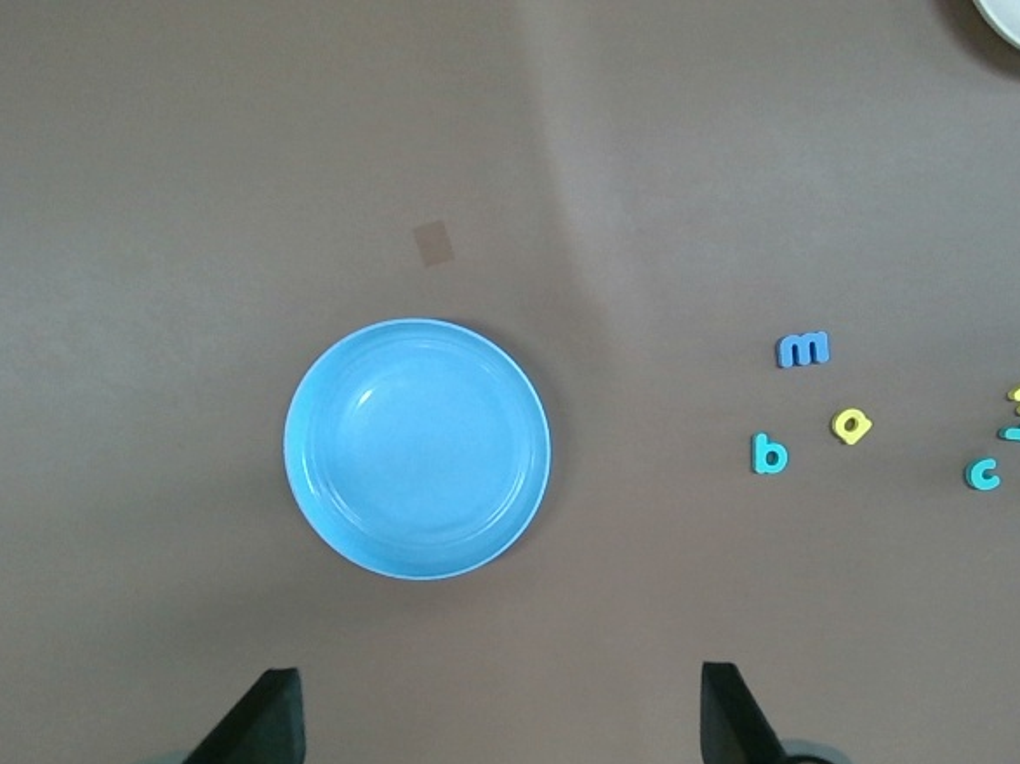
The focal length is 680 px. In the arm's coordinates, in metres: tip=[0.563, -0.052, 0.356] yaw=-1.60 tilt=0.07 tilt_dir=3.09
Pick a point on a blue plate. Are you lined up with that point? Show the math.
Blue plate: pixel (417, 448)
Going straight down, the gripper lands at: (534, 435)
Gap right in the image ≈ -0.091 m
Gap up in the image ≈ -0.011 m
Image right, in the arm's axes = (cos(yaw), sin(yaw)) = (cos(-1.60), sin(-1.60)) = (-0.029, -1.000)
Image up, in the arm's axes = (-sin(yaw), cos(yaw)) = (1.000, -0.029)
Move = gap right × image right + gap up × image up = -0.091 × (-0.029, -1.000) + (-0.011) × (1.000, -0.029) = (-0.008, 0.091) m
Target = tip + move = (0.563, -0.052) + (-0.008, 0.091) = (0.555, 0.039) m
Distance to move = √((-0.008)² + 0.091²) = 0.091 m
Lined up (within 0.02 m)? 0.091 ≥ 0.02, so no
